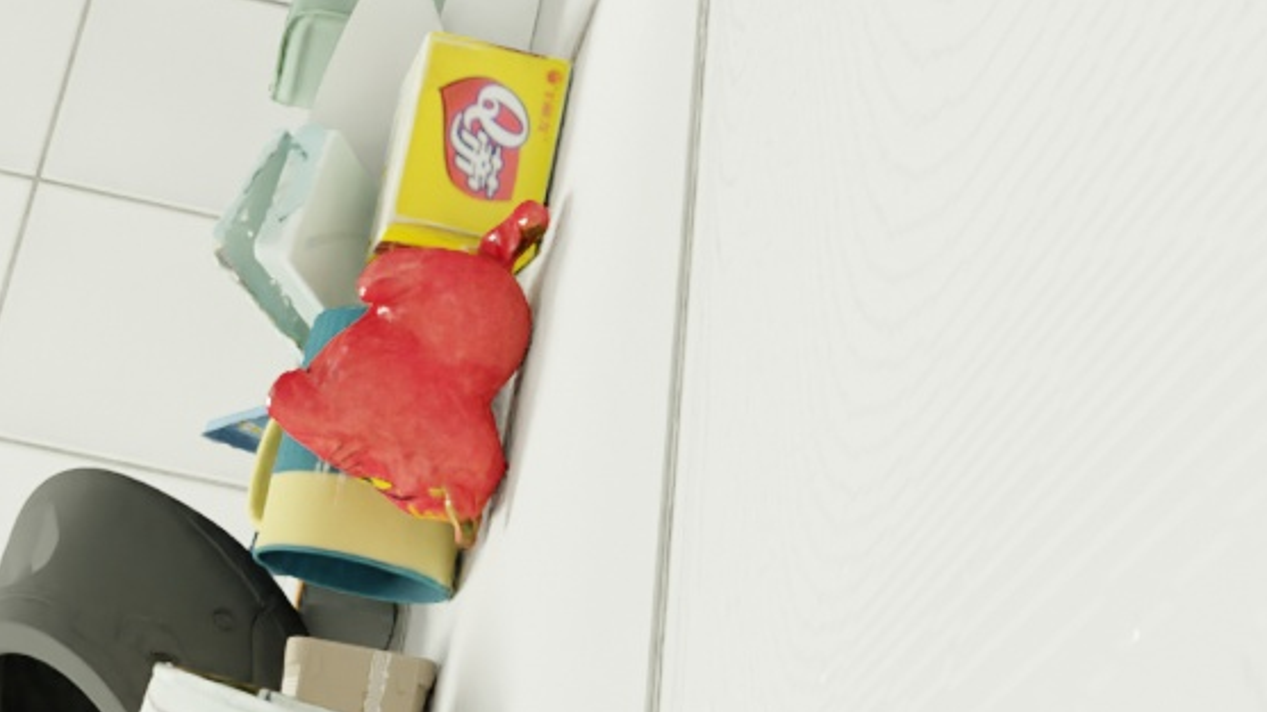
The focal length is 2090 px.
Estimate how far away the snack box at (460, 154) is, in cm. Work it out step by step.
Opposite edges: (495, 44), (455, 251)
Actual size ≈ 8.7 cm
Size in the image = sqrt((495 - 455)^2 + (251 - 44)^2) = 211 px
Depth = focal length * actual size / size in the image = 2090 * 8.7 / 211 = 86.2 cm
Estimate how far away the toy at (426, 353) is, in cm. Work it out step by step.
Opposite edges: (540, 204), (375, 490)
Actual size ≈ 12.4 cm
Size in the image = sqrt((540 - 375)^2 + (490 - 204)^2) = 330 px
Depth = focal length * actual size / size in the image = 2090 * 12.4 / 330 = 78.5 cm
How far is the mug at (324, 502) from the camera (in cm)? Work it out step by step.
Opposite edges: (320, 315), (440, 604)
Actual size ≈ 13.1 cm
Size in the image = sqrt((440 - 320)^2 + (604 - 315)^2) = 313 px
Depth = focal length * actual size / size in the image = 2090 * 13.1 / 313 = 87.5 cm
